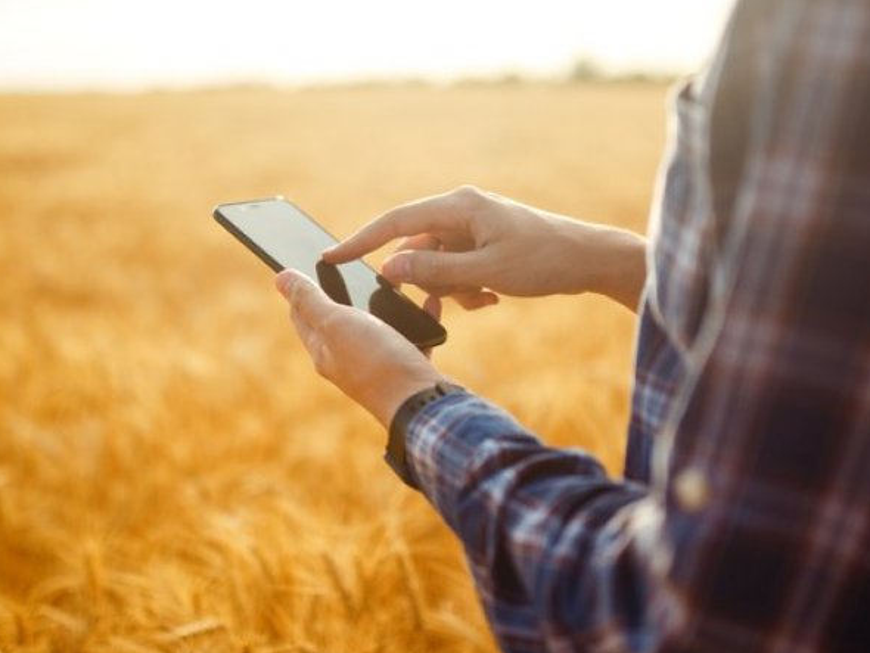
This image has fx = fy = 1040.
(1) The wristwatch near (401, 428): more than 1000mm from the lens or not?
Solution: no
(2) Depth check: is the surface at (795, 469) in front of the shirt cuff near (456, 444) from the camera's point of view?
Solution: yes
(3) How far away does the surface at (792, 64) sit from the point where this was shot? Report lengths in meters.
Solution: approximately 0.434m
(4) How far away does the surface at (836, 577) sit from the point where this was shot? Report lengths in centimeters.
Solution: approximately 44.1cm
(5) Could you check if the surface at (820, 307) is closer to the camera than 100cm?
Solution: yes
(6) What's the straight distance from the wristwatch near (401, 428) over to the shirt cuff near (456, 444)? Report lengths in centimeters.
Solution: approximately 4.8cm
